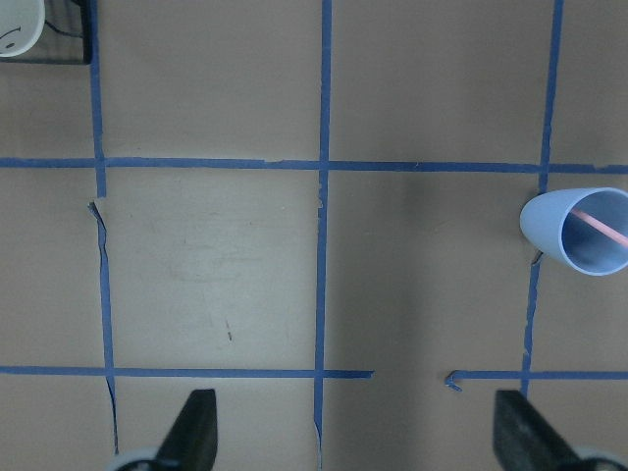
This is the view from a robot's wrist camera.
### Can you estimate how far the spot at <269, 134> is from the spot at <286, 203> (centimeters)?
~7.5 centimeters

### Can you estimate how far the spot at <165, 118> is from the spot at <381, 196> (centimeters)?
~24.4 centimeters

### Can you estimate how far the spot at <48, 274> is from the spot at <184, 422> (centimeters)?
~45.8 centimeters

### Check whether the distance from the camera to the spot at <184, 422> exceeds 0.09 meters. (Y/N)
Y

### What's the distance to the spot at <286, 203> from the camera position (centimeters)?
~49.5 centimeters

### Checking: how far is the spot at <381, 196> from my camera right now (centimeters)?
~49.5 centimeters

